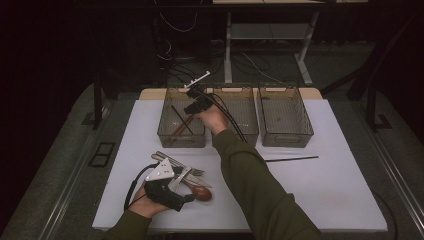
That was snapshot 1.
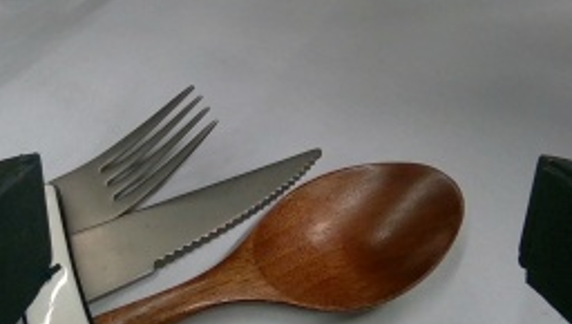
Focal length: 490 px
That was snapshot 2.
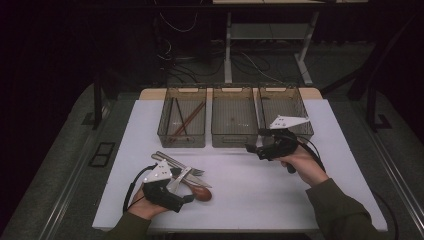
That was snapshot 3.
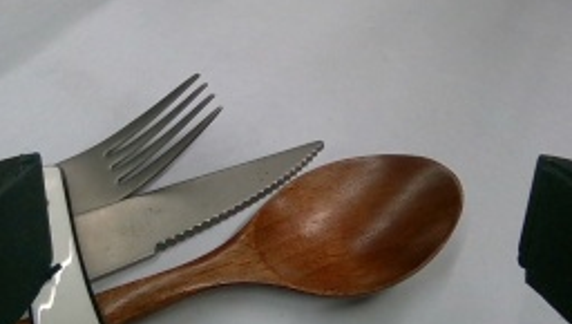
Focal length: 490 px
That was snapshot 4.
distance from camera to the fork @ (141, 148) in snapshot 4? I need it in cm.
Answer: 16.0
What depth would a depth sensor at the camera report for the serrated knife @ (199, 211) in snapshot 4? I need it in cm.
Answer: 14.8
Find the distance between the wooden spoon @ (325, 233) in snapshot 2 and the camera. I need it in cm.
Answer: 14.4
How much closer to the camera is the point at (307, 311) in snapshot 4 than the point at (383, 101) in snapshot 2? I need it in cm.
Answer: 6.0
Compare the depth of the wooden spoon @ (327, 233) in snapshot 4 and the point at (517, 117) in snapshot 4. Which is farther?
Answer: point at (517, 117) in snapshot 4
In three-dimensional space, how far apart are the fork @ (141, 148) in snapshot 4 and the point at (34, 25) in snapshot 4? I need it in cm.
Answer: 7.9
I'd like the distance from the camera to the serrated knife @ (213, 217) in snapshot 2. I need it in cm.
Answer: 14.9
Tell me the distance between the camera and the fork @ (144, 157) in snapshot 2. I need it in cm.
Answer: 15.9
